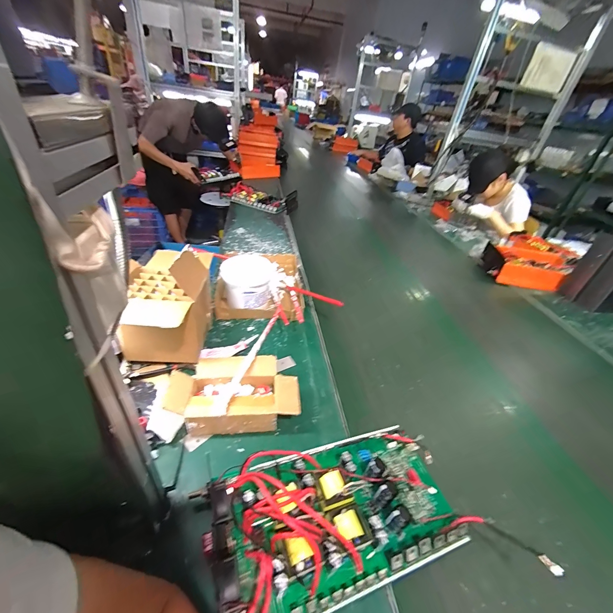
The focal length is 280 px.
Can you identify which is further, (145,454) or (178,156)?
(178,156)

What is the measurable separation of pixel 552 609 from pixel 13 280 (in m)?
0.685

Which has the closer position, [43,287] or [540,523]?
[43,287]

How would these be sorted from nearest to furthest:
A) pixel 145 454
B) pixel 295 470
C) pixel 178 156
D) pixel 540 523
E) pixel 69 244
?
pixel 69 244
pixel 145 454
pixel 295 470
pixel 540 523
pixel 178 156

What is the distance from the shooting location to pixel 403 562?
0.363m

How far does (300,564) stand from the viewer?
334 millimetres

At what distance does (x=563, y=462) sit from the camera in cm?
54.6

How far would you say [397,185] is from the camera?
2.017m

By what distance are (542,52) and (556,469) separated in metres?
2.333

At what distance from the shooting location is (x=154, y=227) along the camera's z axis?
223.3 centimetres

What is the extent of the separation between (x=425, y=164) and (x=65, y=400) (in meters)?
2.649

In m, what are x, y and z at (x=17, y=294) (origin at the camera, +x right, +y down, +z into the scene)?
(-0.191, -0.008, 0.189)

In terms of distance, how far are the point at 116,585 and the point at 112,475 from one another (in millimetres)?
85

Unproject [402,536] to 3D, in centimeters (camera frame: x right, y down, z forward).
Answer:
(13.3, 31.7, 39.3)

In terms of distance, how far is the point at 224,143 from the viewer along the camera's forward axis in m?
1.685

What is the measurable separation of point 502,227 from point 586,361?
3.503 feet

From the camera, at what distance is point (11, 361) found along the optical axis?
0.710ft

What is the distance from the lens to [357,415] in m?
0.772

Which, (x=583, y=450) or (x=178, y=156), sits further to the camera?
(x=178, y=156)

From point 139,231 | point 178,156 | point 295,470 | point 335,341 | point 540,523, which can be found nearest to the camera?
point 295,470

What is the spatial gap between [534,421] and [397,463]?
37.3 cm

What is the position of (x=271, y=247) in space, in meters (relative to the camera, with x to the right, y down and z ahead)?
(-0.136, -0.228, 1.098)

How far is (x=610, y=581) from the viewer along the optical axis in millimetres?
395
